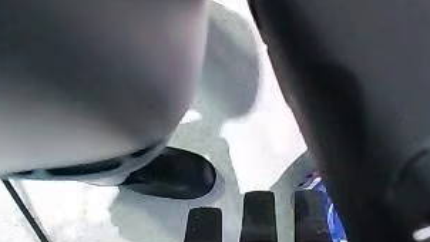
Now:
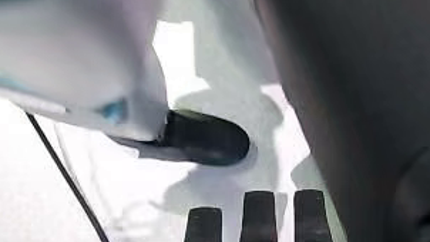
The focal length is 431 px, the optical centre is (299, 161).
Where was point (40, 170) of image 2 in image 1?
[0, 211]
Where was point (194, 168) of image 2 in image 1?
[160, 202]
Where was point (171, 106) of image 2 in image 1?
hidden
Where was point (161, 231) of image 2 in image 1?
out of view
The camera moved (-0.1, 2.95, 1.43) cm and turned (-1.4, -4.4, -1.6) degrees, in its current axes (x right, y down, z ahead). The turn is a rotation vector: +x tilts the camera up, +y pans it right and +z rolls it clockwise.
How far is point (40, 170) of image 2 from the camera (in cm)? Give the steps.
Same point in image 1: (0, 211)
Lens distortion: small
With the camera's turn undone = (0, 211) rotated by (1.4, 4.4, 1.6) degrees = (46, 191)
Parallax in y = 191 - 170 = 21 px
Pixels from centre = 191 - 161 = 30 px
Depth = (focal length * move down - pixels from centre * move ahead) / parallax = (431 * 2.95 - 30 * 1.43) / 21 = (1271.45 - 42.9) / 21 = 1228.55 / 21 = 58.5 cm
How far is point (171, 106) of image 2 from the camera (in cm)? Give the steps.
Same point in image 1: hidden, so can't triangulate
Depth by eye ≈ 59.8 cm
